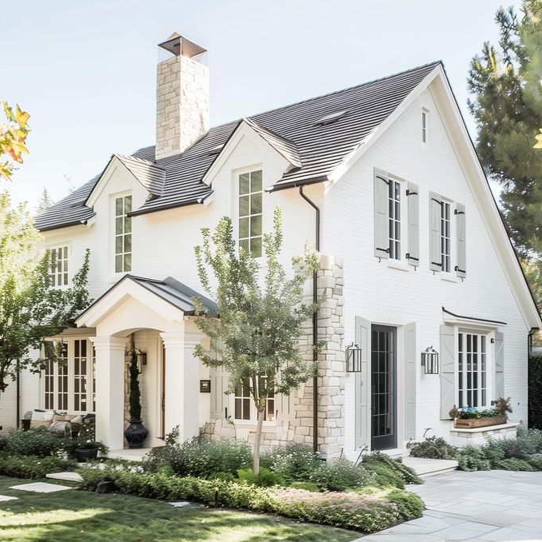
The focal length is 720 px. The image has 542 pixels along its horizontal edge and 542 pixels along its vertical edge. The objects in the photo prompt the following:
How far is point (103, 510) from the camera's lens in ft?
28.2

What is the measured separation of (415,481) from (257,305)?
3882mm

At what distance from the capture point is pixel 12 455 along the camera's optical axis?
1263cm

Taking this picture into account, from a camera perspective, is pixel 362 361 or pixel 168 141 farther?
pixel 168 141

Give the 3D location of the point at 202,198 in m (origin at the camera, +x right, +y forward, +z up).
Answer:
(-1.24, 12.95, 1.31)

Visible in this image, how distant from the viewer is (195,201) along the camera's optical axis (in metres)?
13.0

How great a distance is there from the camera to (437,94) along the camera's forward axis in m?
14.7

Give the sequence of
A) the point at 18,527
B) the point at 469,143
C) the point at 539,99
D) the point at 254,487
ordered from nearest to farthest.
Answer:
the point at 18,527
the point at 254,487
the point at 469,143
the point at 539,99

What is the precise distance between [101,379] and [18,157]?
9.93 m

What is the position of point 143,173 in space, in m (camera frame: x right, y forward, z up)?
(-2.65, 14.89, 2.04)

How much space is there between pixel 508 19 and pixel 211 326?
17.8m

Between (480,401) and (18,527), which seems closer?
(18,527)

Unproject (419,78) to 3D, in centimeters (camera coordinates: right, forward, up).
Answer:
(287, 1384, 373)

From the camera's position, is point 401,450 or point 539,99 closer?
point 401,450

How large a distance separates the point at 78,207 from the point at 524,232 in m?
14.8

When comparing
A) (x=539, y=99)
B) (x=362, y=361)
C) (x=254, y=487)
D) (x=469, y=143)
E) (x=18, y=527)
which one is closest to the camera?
(x=18, y=527)

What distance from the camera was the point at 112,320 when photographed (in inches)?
518

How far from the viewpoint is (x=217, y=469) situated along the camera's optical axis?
10.2 metres

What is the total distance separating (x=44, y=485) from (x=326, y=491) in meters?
4.18

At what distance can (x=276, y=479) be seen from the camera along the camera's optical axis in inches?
375

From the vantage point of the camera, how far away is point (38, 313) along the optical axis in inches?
568

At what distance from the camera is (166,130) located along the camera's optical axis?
16750 millimetres

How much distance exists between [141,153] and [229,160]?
21.7ft
